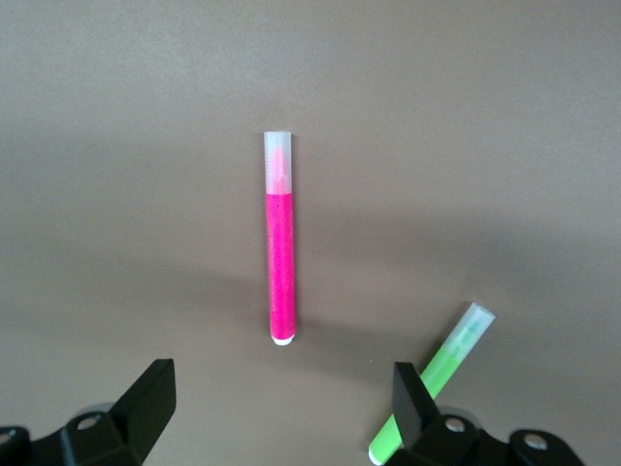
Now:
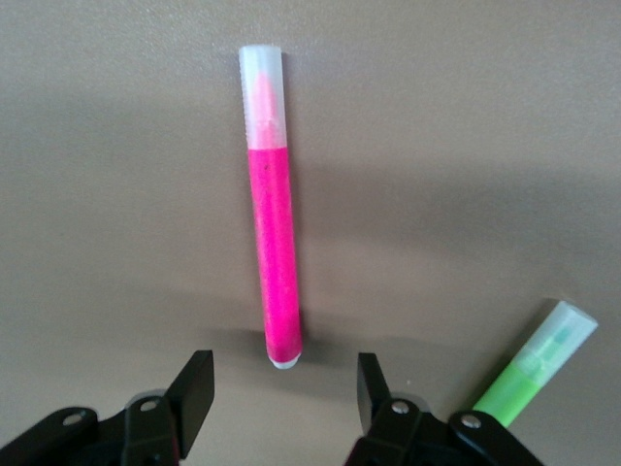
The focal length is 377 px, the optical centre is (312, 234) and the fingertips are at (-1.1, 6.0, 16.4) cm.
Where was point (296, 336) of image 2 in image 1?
[292, 321]
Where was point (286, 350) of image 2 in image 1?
[284, 332]
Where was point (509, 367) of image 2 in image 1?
[440, 350]
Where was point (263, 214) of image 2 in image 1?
[274, 236]
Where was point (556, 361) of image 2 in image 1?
[469, 344]
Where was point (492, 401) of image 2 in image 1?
[430, 374]
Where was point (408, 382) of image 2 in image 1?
[370, 361]
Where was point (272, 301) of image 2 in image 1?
[276, 296]
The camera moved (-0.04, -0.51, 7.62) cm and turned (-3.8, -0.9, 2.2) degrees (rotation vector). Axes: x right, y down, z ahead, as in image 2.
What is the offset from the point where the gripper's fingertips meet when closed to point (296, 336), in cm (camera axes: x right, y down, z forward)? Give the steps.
Match in image 1: (292, 321)
Lens distortion: small
Without the rotation = (292, 321) rotated by (3.8, 0.9, -2.2) degrees = (301, 296)
Parallax in y = 296 - 336 = -40 px
Pixels from centre = 296 - 234 = 62 px
Depth = (focal length * move down - pixels from centre * move ahead) / parallax = (377 * (-0.51) - 62 * 7.62) / (-40) = (-192.27 - 472.44) / (-40) = -664.71 / (-40) = 16.6 cm
Right of the camera = (x - centre x) * depth / focal length = (296 - 312) * 16.6 / 377 = -0.7 cm
Down from the camera = (y - centre y) * depth / focal length = (336 - 234) * 16.6 / 377 = 4.5 cm
Offset = (right, down, depth) - fingertips = (-0.7, 4.5, 16.6) - (-1.1, 6.0, 16.4) = (0.4, -1.5, 0.2) cm
Between the fingers? maybe
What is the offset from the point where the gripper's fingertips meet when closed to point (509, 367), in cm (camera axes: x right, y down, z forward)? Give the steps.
Match in image 1: (440, 350)
Lens distortion: small
Without the rotation = (440, 350) rotated by (3.8, 0.9, -2.2) degrees = (448, 319)
Parallax in x = 448 - 509 = -61 px
Pixels from centre = 448 - 312 = 136 px
Depth = (focal length * move right - pixels from centre * move ahead) / parallax = (377 * (-0.04) - 136 * 7.62) / (-61) = (-15.08 - 1036.32) / (-61) = -1051.4 / (-61) = 17.2 cm
Right of the camera = (x - centre x) * depth / focal length = (509 - 312) * 17.2 / 377 = 9.0 cm
Down from the camera = (y - centre y) * depth / focal length = (367 - 234) * 17.2 / 377 = 6.1 cm
Offset = (right, down, depth) - fingertips = (9.0, 6.1, 17.2) - (-1.1, 6.0, 16.4) = (10.1, 0.1, 0.8) cm
Between the fingers? no
